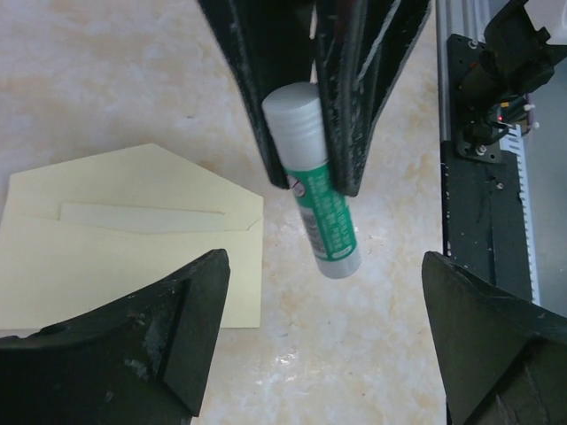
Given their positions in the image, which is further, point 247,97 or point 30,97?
point 30,97

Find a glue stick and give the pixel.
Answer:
[323,222]

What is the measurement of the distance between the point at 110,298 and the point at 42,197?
0.356ft

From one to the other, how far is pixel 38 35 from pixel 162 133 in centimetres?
15.3

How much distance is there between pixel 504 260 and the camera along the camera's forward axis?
1.445 feet

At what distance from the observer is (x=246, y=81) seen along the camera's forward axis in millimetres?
122

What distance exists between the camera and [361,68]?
0.11 m

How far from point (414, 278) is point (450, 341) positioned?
321 mm

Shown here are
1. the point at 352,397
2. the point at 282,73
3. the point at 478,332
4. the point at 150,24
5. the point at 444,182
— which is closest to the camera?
the point at 478,332

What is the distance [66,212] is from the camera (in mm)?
356

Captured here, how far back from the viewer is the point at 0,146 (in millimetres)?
363

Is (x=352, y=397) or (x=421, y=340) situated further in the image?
(x=421, y=340)

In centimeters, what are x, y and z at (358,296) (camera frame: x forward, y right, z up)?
(39.3, 7.8, -8.7)

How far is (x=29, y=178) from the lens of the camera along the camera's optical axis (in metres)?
0.36

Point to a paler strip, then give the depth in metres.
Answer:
(144, 217), 0.369 metres

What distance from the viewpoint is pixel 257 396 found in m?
0.34

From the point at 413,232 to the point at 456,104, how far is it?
195 millimetres

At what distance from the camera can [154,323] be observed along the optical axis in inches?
3.51

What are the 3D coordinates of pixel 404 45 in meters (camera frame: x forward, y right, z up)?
(0.133, 0.043, 0.060)
